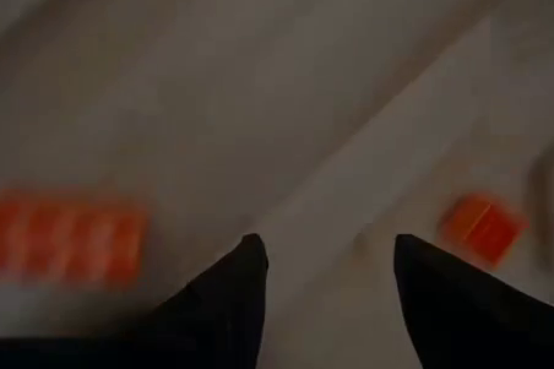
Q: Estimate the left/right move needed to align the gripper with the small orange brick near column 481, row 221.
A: Right by 93 mm
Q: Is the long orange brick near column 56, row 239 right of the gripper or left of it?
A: Left
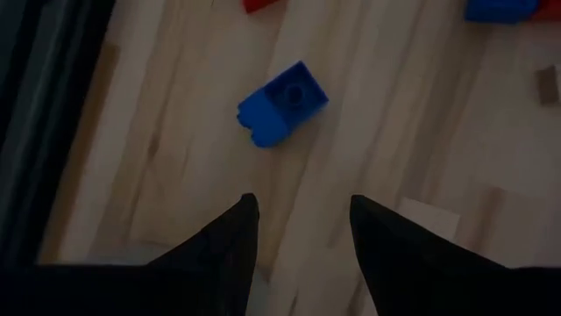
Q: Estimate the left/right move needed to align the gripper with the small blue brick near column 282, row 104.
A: Left by 10 mm
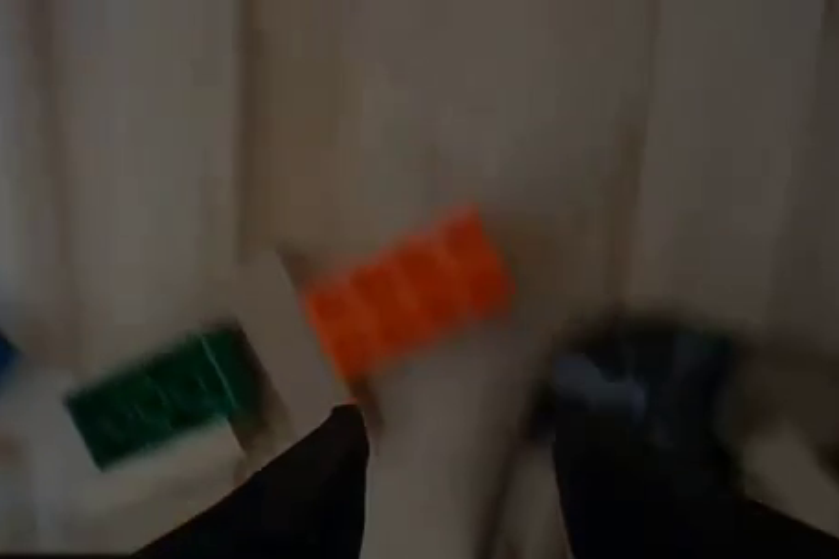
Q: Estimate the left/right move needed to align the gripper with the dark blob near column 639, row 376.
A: Right by 62 mm
